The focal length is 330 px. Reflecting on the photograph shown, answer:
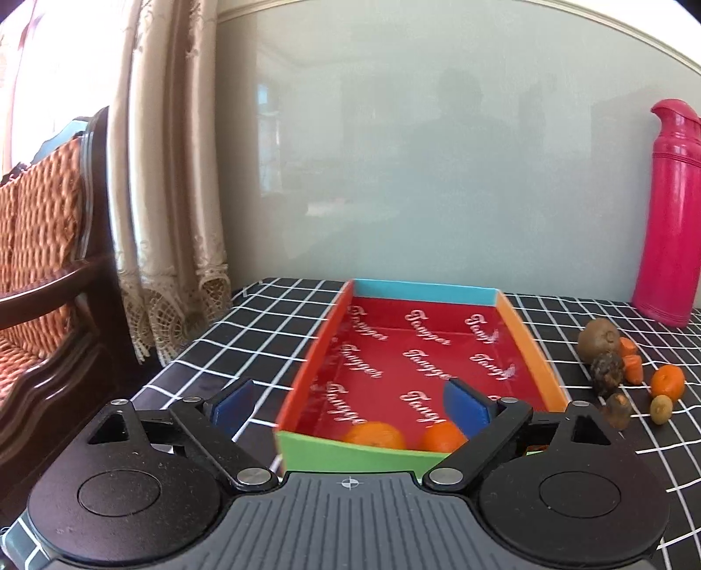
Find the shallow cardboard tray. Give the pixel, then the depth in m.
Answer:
(532,355), 0.234 m

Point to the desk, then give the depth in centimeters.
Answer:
[246,333], 38.1 centimeters

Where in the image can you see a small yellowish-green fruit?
(660, 409)

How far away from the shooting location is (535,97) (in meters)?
0.410

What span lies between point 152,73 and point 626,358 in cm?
79.7

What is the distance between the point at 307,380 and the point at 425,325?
0.205 meters

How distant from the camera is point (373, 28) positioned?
0.423 metres

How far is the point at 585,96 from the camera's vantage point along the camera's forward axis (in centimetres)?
37.9

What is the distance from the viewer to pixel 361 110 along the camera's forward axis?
48.9cm

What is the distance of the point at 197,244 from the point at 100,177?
286 mm

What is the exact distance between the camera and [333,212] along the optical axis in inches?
22.27

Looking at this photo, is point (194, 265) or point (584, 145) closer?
point (584, 145)

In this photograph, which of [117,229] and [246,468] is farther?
[117,229]

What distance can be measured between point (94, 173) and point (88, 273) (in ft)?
0.699

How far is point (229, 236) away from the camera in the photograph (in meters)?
0.626

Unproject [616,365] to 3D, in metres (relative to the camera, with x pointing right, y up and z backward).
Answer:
(0.262, -0.061, -0.239)

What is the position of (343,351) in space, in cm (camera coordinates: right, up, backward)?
(-0.8, -5.1, -33.9)

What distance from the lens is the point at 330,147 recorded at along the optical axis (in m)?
0.524

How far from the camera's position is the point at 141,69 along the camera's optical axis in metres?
0.357

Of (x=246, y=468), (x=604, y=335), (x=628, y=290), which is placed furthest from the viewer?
(x=628, y=290)
